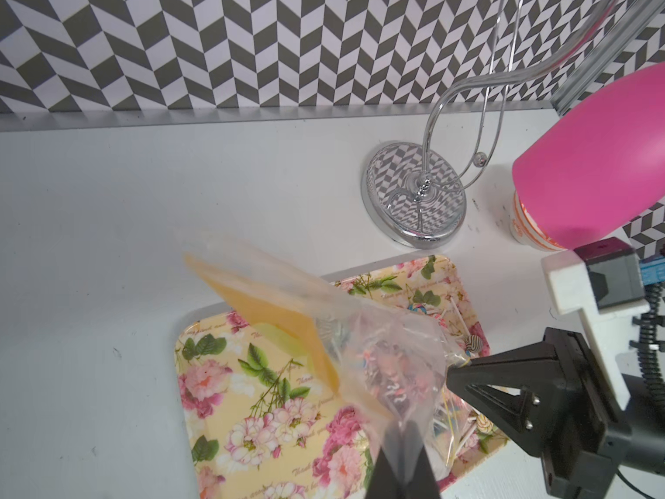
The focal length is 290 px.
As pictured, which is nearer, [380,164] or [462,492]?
[462,492]

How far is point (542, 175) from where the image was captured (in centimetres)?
18.6

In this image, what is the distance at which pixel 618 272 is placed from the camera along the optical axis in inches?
5.67

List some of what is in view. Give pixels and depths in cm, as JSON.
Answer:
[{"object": "floral tray", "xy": [215, 363], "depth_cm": 28.7}, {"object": "pink upturned goblet", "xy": [624, 154], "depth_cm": 15.3}]

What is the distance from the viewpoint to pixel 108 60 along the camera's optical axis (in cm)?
33.7

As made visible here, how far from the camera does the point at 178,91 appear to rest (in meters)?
0.376

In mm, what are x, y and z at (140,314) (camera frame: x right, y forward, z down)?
(-174, 302, 57)

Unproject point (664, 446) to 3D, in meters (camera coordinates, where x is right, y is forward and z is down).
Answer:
(0.197, 0.142, 0.110)

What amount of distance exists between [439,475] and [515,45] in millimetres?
570

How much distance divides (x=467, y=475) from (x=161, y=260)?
377 mm

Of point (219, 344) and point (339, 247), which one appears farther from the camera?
point (339, 247)

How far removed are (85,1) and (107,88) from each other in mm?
81

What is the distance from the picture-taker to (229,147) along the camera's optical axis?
0.394 metres

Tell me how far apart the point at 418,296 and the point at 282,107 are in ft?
0.988

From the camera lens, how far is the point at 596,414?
5.92 inches

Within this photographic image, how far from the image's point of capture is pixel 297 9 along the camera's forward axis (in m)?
0.332

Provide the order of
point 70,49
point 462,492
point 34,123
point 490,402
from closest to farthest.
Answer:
1. point 490,402
2. point 462,492
3. point 70,49
4. point 34,123

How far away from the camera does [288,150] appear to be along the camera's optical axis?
40.8cm
